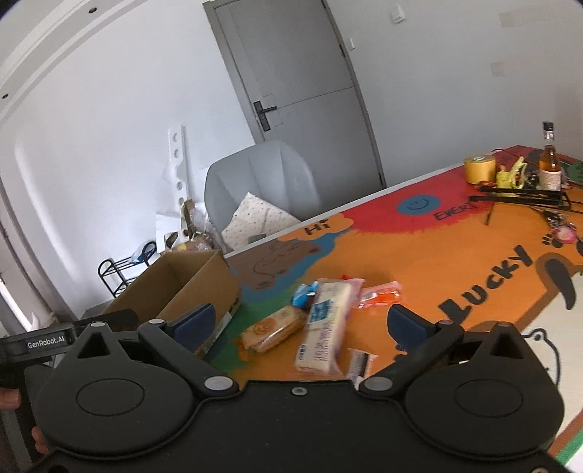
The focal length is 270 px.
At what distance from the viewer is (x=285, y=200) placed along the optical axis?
1.185 metres

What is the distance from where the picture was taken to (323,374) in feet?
0.830

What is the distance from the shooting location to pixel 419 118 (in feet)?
4.140

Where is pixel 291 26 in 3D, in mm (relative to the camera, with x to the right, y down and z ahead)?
(-57, -1578, 1553)

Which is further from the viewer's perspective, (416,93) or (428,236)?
(416,93)

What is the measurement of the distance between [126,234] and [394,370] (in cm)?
241.6

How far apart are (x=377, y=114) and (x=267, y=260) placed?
5.422 ft

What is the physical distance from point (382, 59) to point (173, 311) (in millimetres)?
1672

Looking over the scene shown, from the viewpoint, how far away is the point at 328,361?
250mm

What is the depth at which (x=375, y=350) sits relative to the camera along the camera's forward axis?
0.273 m

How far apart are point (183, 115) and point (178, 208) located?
692 millimetres

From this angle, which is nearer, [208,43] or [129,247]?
[208,43]

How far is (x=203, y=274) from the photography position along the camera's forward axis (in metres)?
0.357

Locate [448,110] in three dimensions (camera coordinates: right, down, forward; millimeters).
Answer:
(678, -588, 999)

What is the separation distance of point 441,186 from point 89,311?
123.36 inches

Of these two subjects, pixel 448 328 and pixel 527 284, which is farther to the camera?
pixel 527 284

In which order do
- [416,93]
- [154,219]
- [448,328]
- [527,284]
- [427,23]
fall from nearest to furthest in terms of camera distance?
1. [448,328]
2. [527,284]
3. [427,23]
4. [416,93]
5. [154,219]

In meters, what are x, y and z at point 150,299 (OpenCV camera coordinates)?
(-0.265, 0.105, 0.424)

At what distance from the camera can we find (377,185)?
7.186ft

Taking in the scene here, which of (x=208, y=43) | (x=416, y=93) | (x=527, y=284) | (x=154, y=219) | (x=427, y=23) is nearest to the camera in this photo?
(x=527, y=284)

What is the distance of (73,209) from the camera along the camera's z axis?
1.779m

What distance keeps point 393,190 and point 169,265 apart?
20.76 inches

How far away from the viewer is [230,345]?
0.353m
